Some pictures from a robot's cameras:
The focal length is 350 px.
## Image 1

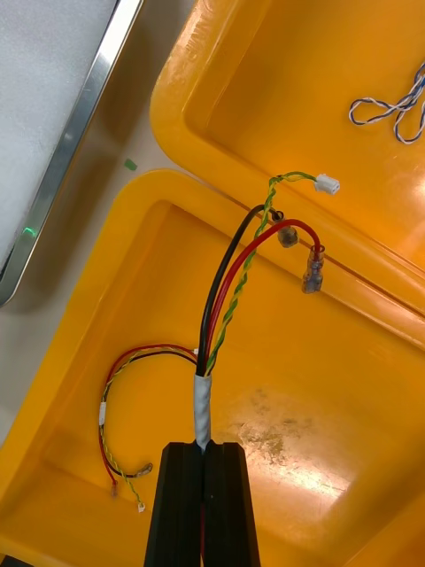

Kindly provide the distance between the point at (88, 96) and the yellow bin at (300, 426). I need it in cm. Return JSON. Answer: {"answer_cm": 27.3}
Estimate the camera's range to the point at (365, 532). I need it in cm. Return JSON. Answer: {"answer_cm": 31.4}
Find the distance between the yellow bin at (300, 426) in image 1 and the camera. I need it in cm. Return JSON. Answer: {"answer_cm": 28.0}
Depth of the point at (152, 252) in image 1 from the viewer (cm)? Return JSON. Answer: {"answer_cm": 24.2}
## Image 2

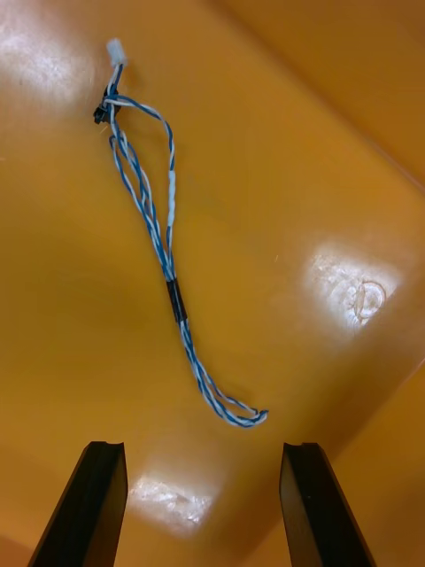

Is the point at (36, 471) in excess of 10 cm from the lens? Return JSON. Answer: {"answer": true}
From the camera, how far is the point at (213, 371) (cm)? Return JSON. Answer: {"answer_cm": 17.0}
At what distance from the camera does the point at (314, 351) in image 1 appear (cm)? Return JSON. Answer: {"answer_cm": 25.8}
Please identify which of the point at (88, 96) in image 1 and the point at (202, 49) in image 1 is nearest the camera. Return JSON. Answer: {"answer": "point at (202, 49) in image 1"}
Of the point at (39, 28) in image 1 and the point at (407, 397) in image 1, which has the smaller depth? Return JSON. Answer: {"answer": "point at (39, 28) in image 1"}
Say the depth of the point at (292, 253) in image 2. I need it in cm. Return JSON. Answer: {"answer_cm": 16.1}
